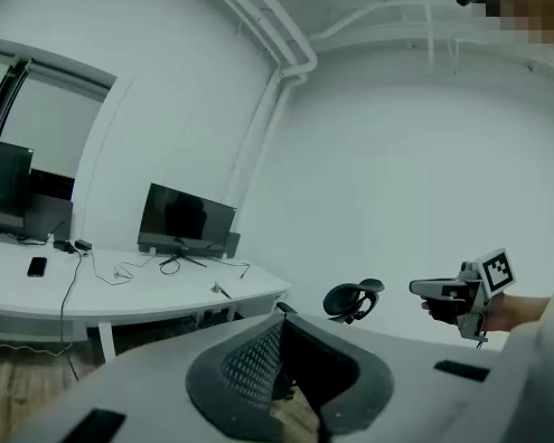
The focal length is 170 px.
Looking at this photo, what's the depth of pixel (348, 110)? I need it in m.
about 1.401 m
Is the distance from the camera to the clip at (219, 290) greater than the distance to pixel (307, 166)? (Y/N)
N
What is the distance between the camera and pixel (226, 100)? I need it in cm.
about 125.5 cm
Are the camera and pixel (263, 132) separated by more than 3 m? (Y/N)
N
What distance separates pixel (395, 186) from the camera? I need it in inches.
about 42.7 in
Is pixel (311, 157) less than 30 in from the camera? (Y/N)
N
